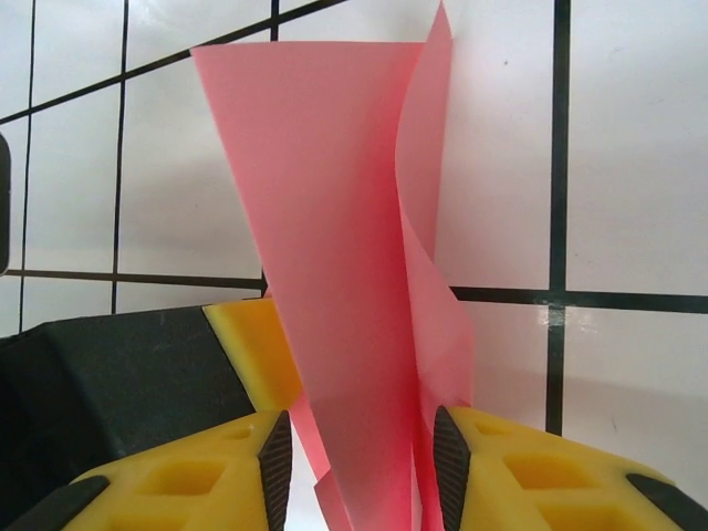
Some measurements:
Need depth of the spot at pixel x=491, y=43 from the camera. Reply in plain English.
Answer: Its depth is about 12.2 cm.
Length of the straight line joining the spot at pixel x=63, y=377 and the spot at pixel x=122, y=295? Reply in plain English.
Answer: Estimated: 12.5 cm.
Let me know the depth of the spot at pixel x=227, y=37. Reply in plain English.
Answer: About 17.8 cm from the camera.
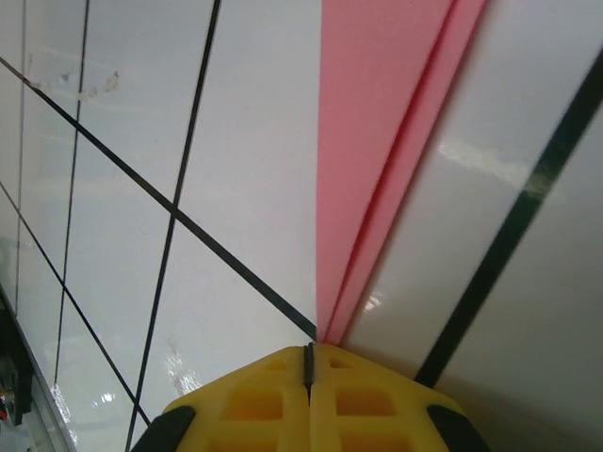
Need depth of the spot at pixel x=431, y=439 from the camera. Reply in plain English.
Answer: Its depth is about 5.5 cm.
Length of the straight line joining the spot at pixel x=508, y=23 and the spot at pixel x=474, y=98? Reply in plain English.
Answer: Estimated: 1.3 cm.
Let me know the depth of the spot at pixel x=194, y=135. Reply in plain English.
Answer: About 12.3 cm from the camera.
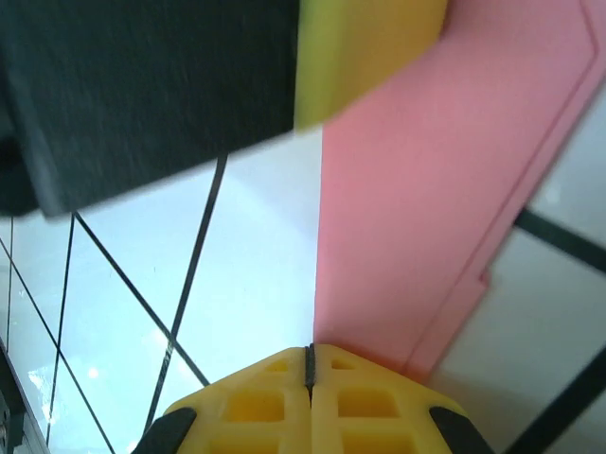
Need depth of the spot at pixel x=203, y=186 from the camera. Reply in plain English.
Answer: Its depth is about 12.1 cm.
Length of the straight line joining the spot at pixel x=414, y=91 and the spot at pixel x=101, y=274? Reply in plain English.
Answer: Estimated: 16.6 cm.
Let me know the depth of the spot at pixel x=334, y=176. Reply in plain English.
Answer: About 8.7 cm from the camera.
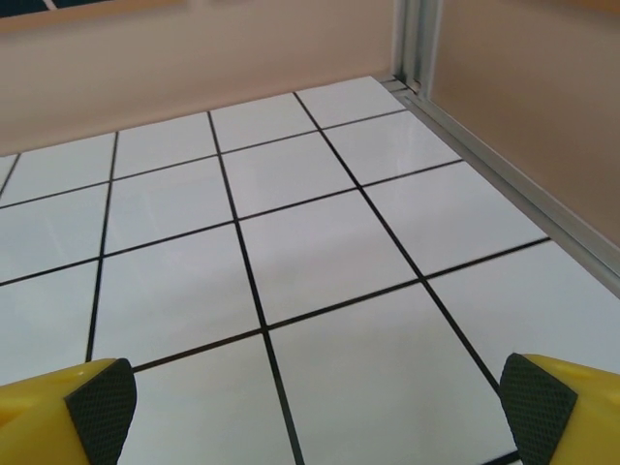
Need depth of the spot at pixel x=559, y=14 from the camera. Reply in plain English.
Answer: Its depth is about 29.1 cm.
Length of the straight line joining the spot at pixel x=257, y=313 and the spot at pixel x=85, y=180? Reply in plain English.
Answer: Estimated: 23.4 cm.
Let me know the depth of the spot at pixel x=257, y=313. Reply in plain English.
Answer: About 23.0 cm from the camera.
